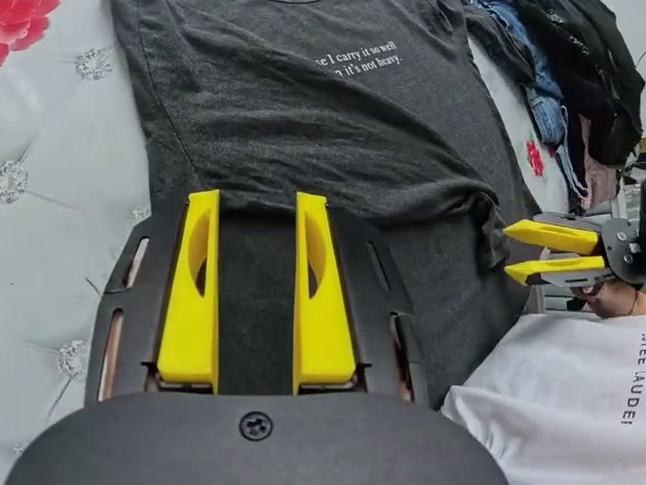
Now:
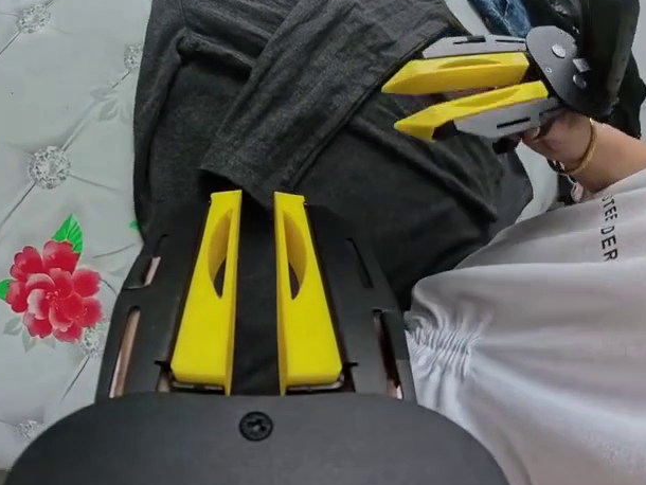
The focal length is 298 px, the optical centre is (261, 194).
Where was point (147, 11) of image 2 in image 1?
[143, 163]
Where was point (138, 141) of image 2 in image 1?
hidden
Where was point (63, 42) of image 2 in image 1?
[51, 214]
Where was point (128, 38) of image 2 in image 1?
[128, 199]
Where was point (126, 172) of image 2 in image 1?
hidden
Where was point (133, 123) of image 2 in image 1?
hidden
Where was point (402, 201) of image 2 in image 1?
[435, 302]
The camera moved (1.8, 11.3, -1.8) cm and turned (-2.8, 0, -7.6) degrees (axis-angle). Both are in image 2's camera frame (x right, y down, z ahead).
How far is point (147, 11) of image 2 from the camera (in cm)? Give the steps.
Same point in image 1: (143, 163)
Lens distortion: too large to triangulate
Estimated depth: about 22.6 cm
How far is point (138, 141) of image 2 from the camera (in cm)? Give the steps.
Same point in image 1: hidden, so can't triangulate
Estimated depth: about 21.1 cm
